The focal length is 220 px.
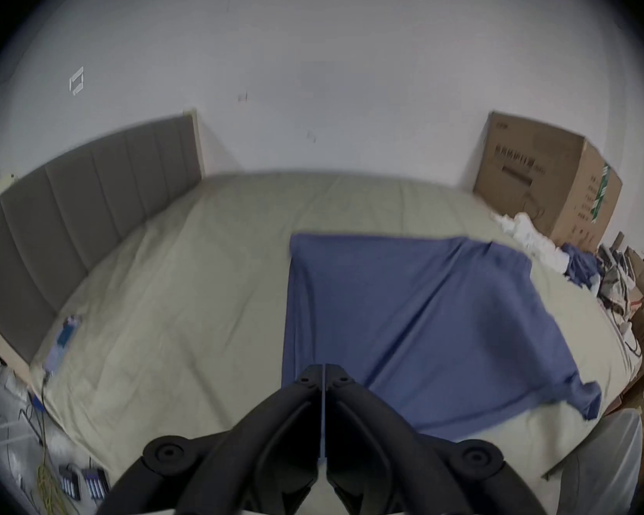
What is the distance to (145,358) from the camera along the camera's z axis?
0.24m

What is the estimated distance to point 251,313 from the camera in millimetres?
332

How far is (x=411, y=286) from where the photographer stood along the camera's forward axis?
1.272 ft

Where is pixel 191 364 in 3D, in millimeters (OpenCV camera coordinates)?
(-185, 147, 250)

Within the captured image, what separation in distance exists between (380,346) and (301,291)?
16.1 centimetres

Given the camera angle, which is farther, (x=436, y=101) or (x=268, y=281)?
(x=436, y=101)

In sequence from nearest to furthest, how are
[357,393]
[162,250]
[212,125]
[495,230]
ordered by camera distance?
[357,393] → [162,250] → [495,230] → [212,125]

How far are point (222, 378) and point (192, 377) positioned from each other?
0.146 ft

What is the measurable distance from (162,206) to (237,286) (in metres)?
0.65

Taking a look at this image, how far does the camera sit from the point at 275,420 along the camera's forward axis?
5.9cm

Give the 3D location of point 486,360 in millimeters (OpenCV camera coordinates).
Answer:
(259, 157, 256)

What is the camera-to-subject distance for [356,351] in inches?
11.12

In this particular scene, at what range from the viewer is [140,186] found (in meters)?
0.58

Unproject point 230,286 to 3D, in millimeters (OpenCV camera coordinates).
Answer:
(-168, 51, 379)

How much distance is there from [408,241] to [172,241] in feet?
2.00

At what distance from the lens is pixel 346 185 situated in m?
0.85

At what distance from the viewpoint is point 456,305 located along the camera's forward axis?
1.139 ft

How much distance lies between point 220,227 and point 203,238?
0.06 m

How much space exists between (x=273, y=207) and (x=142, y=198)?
1.631 feet

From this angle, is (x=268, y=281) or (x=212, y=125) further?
(x=212, y=125)

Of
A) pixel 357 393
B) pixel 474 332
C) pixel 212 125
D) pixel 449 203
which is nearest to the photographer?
pixel 357 393

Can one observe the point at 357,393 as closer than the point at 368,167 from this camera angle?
Yes

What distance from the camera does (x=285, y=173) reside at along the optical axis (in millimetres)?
994
